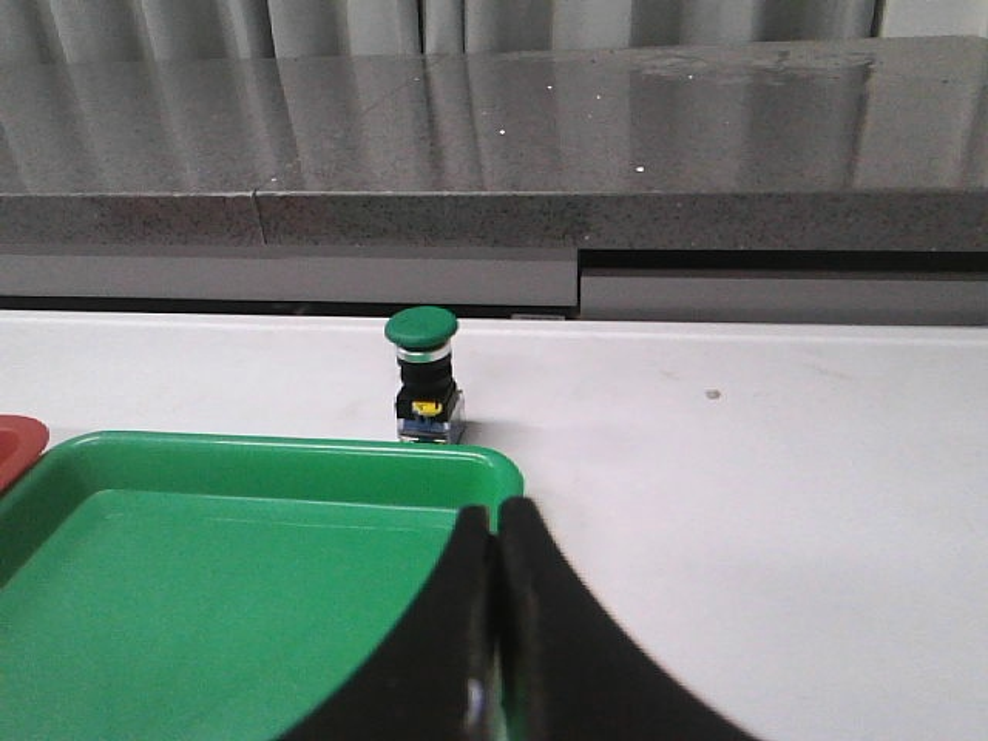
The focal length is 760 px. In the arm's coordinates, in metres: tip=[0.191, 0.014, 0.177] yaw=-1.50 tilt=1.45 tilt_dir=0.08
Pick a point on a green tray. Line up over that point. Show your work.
Green tray: at (201, 582)
Where the gripper would land: below the picture
Gap right in the picture ≈ -0.142 m
Gap up in the picture ≈ 0.169 m
Picture right, in the arm's axes = (cos(yaw), sin(yaw)) = (cos(-1.50), sin(-1.50)) = (0.071, -0.997)
Picture up, in the arm's axes = (-sin(yaw), cos(yaw)) = (0.997, 0.071)
Move = gap right × picture right + gap up × picture up = -0.142 × (0.071, -0.997) + 0.169 × (0.997, 0.071) = (0.158, 0.154) m
Target = tip + move = (0.191, 0.014) + (0.158, 0.154) = (0.349, 0.168) m
Distance to move = √(0.158² + 0.154²) = 0.221 m
Already lined up (within 0.02 m)? 0.221 ≥ 0.02, so no
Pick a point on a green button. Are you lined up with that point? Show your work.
Green button: at (420, 328)
Where the gripper would land: below the picture
Gap right in the picture ≈ -0.044 m
Gap up in the picture ≈ 0.261 m
Picture right, in the arm's axes = (cos(yaw), sin(yaw)) = (cos(-1.50), sin(-1.50)) = (0.071, -0.997)
Picture up, in the arm's axes = (-sin(yaw), cos(yaw)) = (0.997, 0.071)
Move = gap right × picture right + gap up × picture up = -0.044 × (0.071, -0.997) + 0.261 × (0.997, 0.071) = (0.257, 0.062) m
Target = tip + move = (0.191, 0.014) + (0.257, 0.062) = (0.448, 0.076) m
Distance to move = √(0.257² + 0.062²) = 0.264 m
Lined up (within 0.02 m)? 0.264 ≥ 0.02, so no
